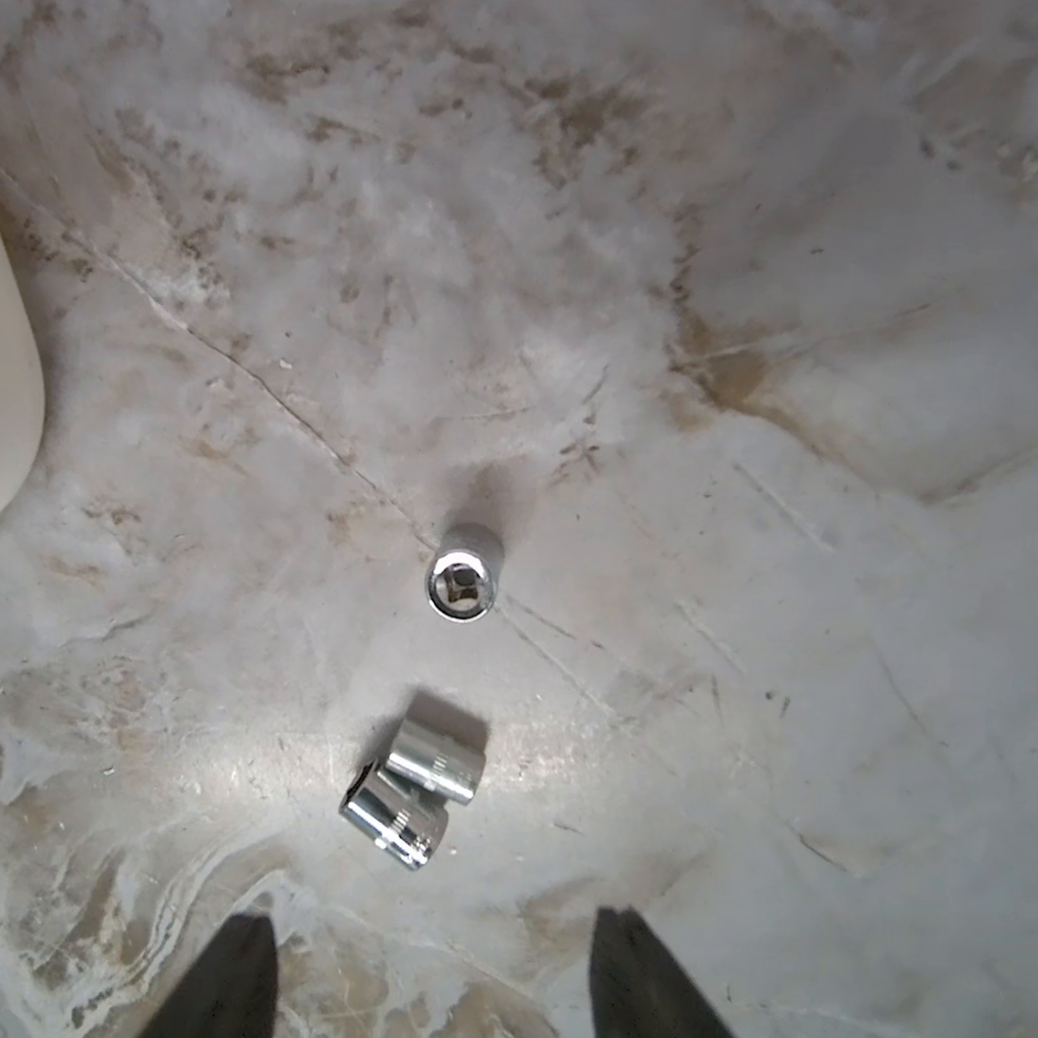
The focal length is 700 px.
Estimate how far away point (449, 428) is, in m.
0.168
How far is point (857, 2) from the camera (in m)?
0.134
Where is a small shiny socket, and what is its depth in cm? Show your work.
Pixel: (399, 817)
Edge pixels: (355, 784), (438, 844)
Size in the image = sqrt((438 - 355)^2 + (844 - 784)^2) = 102 px
Real size: about 2.7 cm
Distance = focal length * real size / size in the image = 700 * 2.7 / 102 = 18.5 cm
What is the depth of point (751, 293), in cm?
15.1
